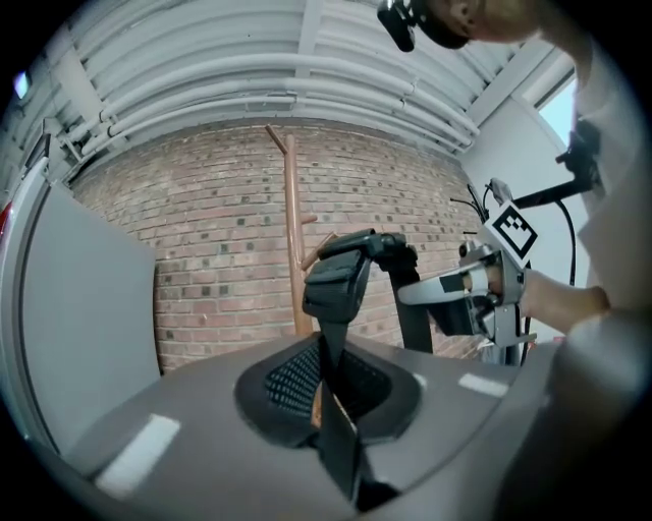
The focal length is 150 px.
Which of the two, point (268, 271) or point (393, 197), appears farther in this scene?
point (393, 197)

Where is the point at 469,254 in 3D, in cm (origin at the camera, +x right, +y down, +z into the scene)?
(19.2, -0.6, 16.2)

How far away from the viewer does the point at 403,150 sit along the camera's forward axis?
1054mm

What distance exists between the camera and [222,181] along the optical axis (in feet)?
2.13

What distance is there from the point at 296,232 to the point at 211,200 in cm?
62.1

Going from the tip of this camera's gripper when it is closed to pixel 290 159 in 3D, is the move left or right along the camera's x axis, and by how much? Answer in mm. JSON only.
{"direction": "left", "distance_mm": 100}

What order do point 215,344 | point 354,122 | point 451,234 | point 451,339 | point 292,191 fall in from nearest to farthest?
point 292,191 < point 215,344 < point 451,339 < point 451,234 < point 354,122

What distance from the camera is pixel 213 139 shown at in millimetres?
709

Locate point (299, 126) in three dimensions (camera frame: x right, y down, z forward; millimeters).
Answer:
(-186, -932, 866)

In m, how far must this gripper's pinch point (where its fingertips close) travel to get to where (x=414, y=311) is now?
0.12

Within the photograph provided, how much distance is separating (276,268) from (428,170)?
55.51 inches

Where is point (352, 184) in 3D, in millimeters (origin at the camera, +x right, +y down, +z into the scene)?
(153, -421, 801)

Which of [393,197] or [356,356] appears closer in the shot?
[356,356]

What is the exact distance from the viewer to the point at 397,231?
0.78 metres

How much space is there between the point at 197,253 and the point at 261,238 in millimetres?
294

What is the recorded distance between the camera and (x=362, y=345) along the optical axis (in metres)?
0.09

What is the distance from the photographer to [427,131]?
3.382 feet

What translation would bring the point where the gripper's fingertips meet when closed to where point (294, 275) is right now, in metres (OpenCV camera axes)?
(-0.065, -0.024, 0.170)

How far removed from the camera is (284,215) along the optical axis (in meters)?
0.67

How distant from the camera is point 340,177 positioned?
0.80 meters

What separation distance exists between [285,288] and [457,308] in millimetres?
552

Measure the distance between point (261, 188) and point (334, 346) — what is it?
0.78m

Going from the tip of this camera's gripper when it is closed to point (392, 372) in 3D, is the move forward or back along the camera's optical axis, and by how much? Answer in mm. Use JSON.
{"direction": "back", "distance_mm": 57}

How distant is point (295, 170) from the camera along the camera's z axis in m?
0.36

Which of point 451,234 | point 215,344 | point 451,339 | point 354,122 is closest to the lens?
point 215,344

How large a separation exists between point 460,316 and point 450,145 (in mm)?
1993

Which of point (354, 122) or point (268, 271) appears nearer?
point (268, 271)
